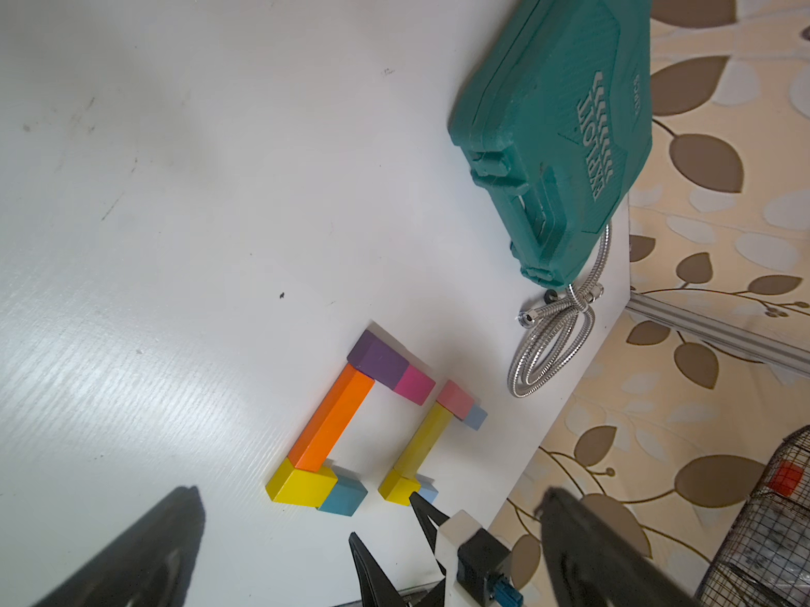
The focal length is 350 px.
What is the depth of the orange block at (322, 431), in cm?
27.1
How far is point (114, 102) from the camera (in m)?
0.14
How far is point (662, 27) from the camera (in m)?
0.38
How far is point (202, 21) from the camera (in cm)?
15.3
